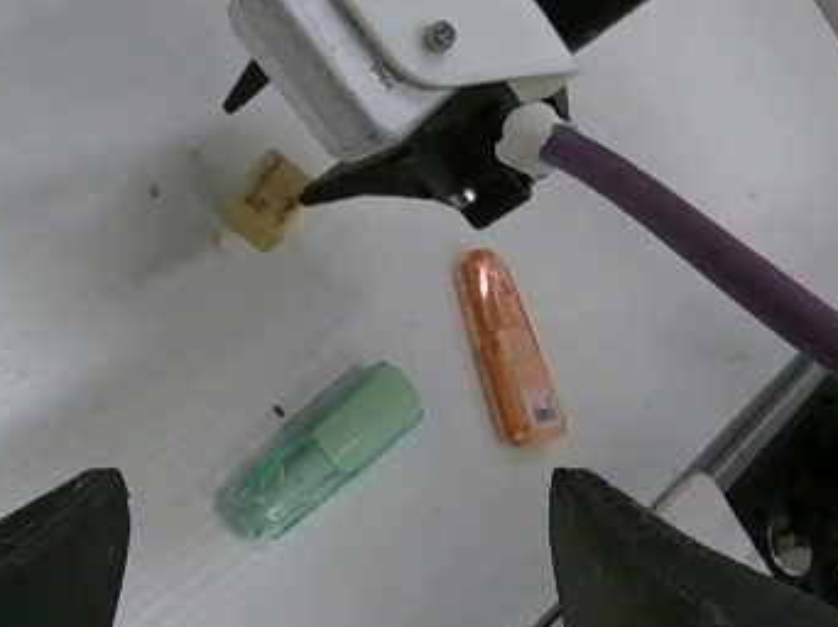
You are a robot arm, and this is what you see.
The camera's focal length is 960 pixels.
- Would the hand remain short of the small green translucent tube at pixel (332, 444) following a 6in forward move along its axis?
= nope
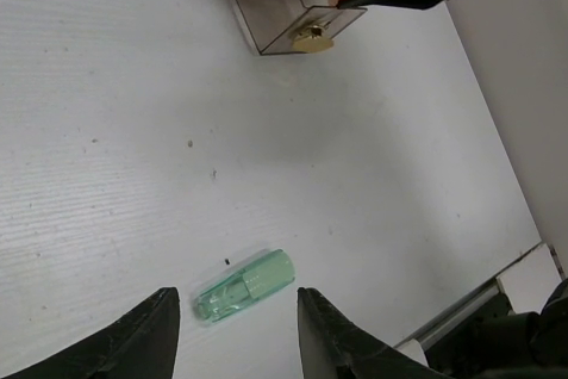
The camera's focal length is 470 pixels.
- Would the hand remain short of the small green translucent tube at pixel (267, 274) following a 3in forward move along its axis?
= yep
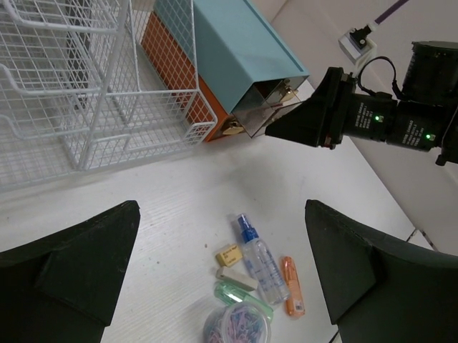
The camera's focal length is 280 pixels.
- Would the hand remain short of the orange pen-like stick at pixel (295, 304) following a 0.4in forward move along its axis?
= yep
